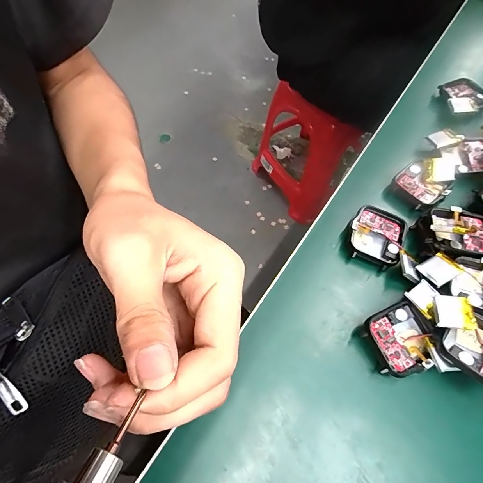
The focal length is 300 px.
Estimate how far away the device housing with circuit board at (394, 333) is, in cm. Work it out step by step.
Endpoints: (388, 306), (419, 372)
Real size ≈ 4.5 cm
Apparent size = √((419 − 388)² + (372 − 306)²) = 73 px
Depth = focal length × real size / apparent size = 300 × 4.5 / 73 = 18.5 cm
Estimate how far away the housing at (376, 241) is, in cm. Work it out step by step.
Endpoints: (380, 209), (380, 269)
Real size ≈ 4.5 cm
Apparent size = 269 − 209 = 60 px
Depth = focal length × real size / apparent size = 300 × 4.5 / 60 = 22.5 cm
